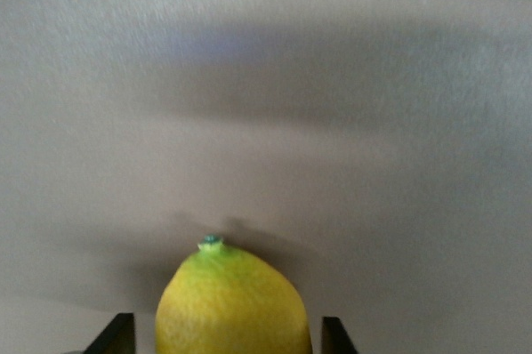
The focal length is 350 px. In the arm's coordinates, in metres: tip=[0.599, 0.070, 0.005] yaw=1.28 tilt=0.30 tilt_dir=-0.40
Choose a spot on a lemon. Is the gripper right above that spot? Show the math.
Lemon: pixel (229, 325)
Going straight down, the gripper lands at: (230, 319)
Gap right in the picture: about 0.005 m
Gap up in the picture: about 0.041 m
Picture right, in the arm's axes = (cos(yaw), sin(yaw)) = (cos(1.28), sin(1.28)) = (0.287, 0.958)
Picture up, in the arm's axes = (-sin(yaw), cos(yaw)) = (-0.958, 0.287)
Move = gap right * picture right + gap up * picture up = 0.005 * (0.287, 0.958) + 0.041 * (-0.958, 0.287) = (-0.038, 0.017) m
Target = tip + move = (0.599, 0.070) + (-0.038, 0.017) = (0.561, 0.087) m
Length of the move = sqrt((-0.038)^2 + 0.017^2) = 0.042 m
Lined up (within 0.02 m)? 0.042 >= 0.02, so no
